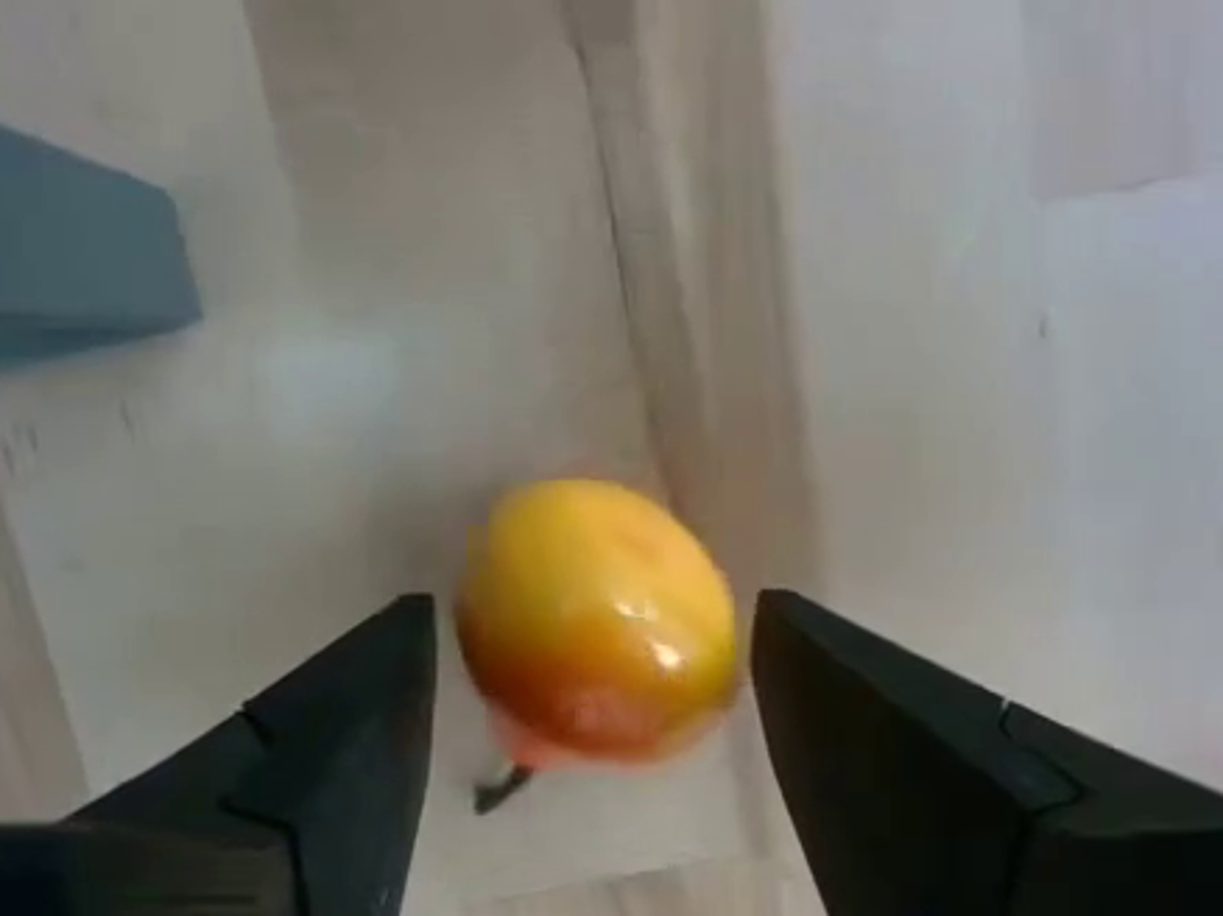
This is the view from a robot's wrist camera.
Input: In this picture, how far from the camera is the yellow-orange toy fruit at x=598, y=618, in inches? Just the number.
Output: 3.6
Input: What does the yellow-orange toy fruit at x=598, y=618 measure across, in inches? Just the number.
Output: 1.2
